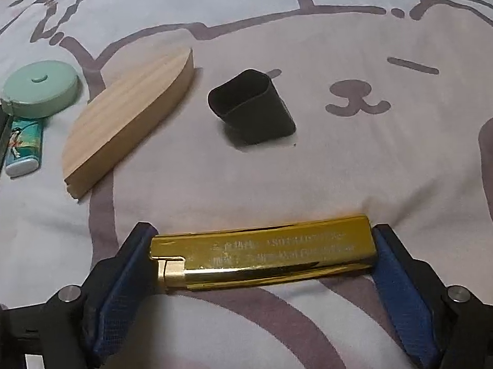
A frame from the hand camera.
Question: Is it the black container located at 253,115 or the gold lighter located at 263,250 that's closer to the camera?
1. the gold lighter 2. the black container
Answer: 1.

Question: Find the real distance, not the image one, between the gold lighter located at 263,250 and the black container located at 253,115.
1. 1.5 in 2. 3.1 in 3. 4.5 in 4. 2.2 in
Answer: 4.

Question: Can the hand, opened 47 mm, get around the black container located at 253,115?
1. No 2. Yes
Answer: 2.

